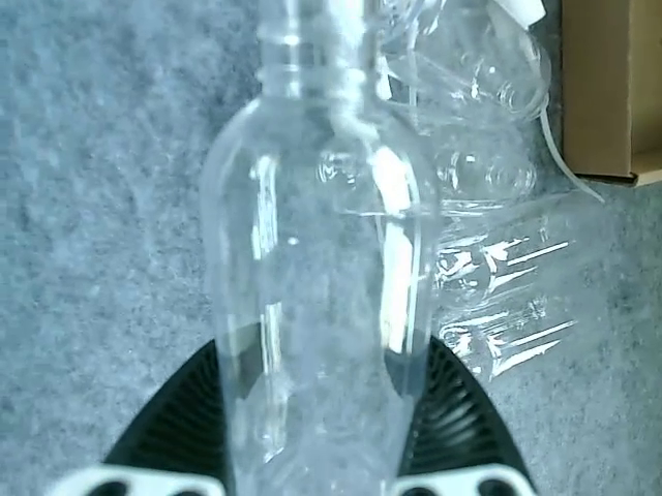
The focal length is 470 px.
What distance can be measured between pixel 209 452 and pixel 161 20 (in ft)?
0.47

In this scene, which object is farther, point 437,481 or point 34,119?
point 34,119

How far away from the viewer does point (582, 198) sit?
279mm

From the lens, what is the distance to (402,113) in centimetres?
20.9

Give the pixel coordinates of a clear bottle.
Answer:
(310, 238)

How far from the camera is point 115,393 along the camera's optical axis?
0.18 m

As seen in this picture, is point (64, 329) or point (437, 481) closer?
point (437, 481)

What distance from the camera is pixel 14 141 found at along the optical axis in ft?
0.49

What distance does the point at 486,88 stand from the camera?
0.23 meters

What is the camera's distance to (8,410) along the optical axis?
0.529ft

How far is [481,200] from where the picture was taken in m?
0.24

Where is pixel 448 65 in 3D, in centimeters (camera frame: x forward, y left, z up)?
(21.9, -5.0, 8.6)

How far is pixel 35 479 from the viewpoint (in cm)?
16.9

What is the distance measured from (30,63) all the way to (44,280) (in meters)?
0.07

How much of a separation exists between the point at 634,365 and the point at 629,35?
234 millimetres

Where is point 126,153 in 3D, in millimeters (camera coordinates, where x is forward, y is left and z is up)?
(165, 76, 33)

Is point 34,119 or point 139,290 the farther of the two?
point 139,290
